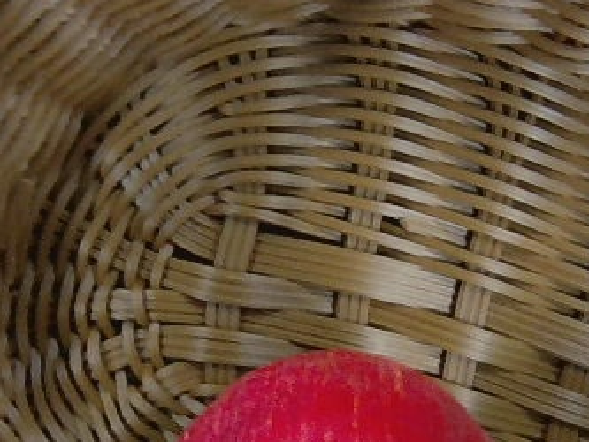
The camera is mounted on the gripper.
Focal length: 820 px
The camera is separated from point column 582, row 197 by 8.4 in.
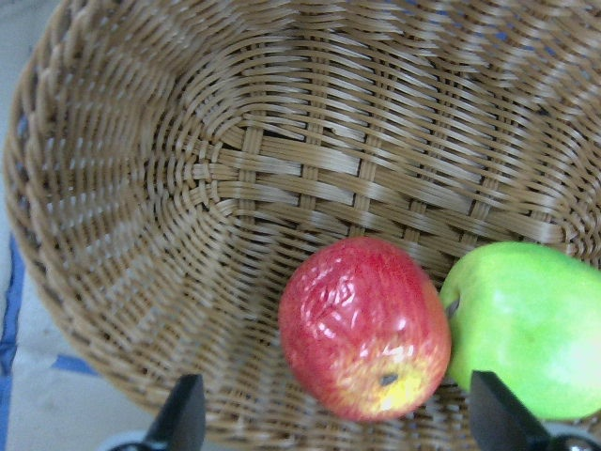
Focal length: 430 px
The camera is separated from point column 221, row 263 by 9.6 in.
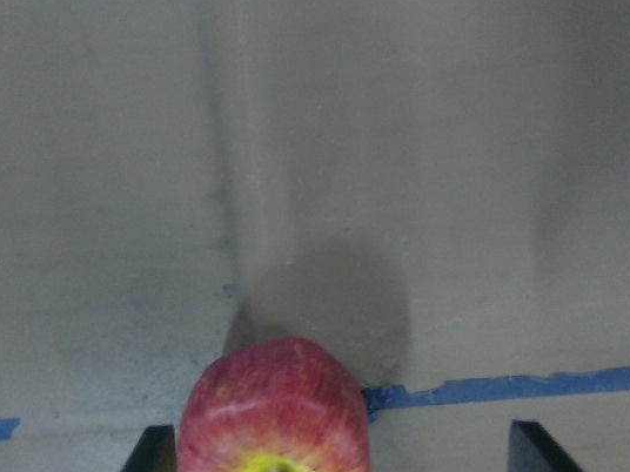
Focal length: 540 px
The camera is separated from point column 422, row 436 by 9.0 in.
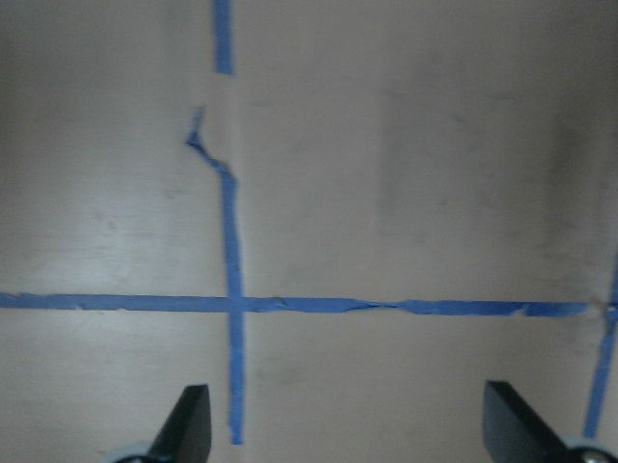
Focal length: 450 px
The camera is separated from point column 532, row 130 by 9.9 in.
